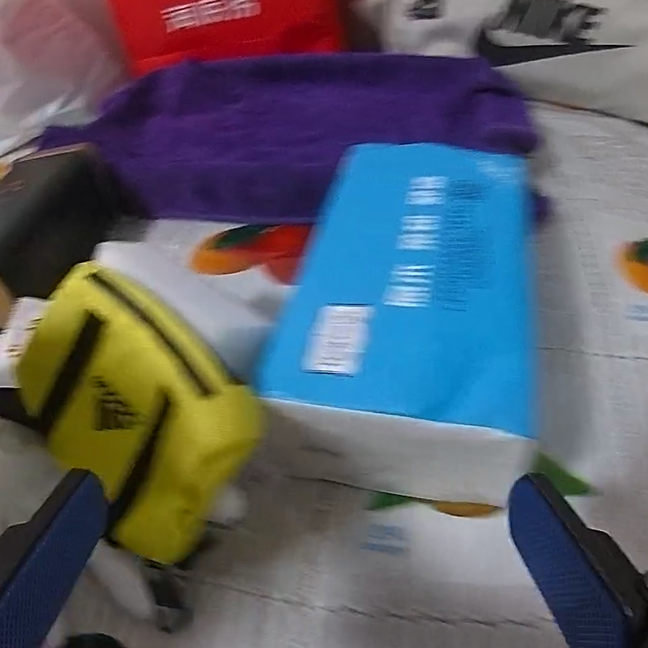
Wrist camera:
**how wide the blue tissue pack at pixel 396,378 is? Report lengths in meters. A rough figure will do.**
Just about 0.08 m.

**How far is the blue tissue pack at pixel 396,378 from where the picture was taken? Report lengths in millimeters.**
About 143 mm.

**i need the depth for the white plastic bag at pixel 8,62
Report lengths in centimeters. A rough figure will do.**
It's 37 cm away.

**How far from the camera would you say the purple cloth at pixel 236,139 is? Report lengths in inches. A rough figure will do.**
It's roughly 15 in from the lens.

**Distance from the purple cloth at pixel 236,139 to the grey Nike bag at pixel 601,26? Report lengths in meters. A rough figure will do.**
~0.33 m

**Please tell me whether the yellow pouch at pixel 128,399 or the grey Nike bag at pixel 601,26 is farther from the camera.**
Looks like the grey Nike bag.

